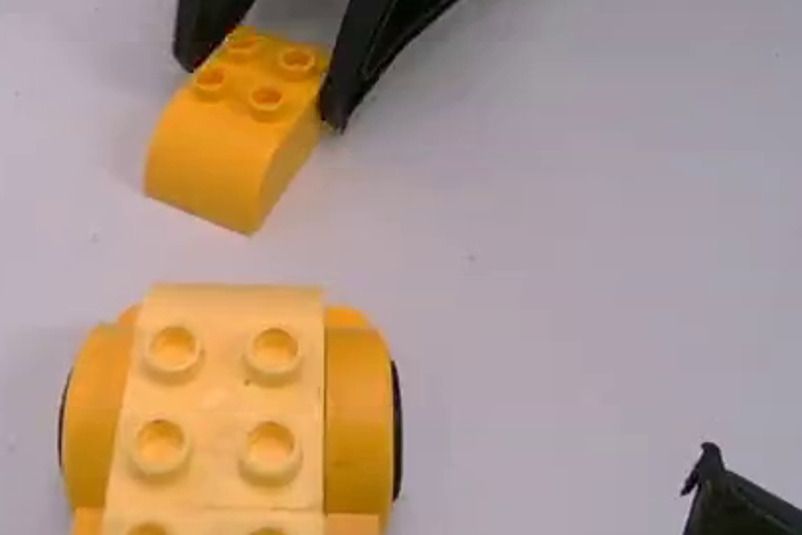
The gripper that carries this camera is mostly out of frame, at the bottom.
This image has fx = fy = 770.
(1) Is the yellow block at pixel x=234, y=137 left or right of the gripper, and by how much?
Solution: 1.8 centimeters to the left
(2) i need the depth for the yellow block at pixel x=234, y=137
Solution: Around 18.6 centimeters
